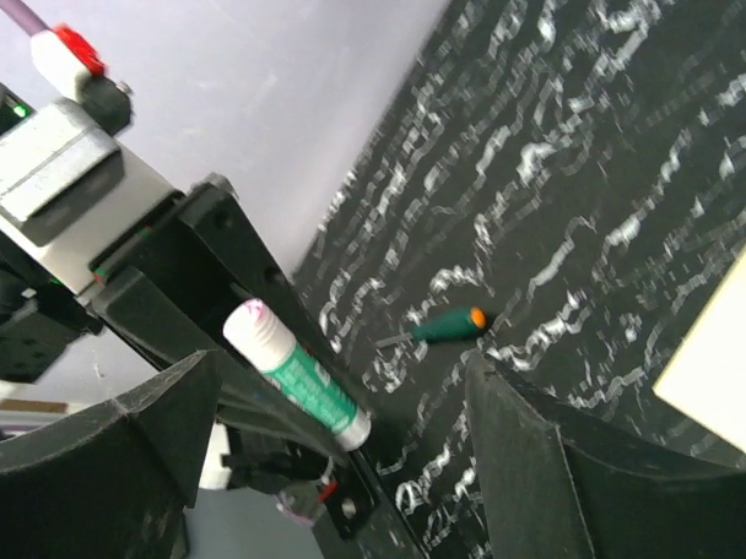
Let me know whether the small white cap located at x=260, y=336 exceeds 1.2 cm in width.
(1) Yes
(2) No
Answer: (1)
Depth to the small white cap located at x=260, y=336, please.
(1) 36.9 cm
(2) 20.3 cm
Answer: (2)
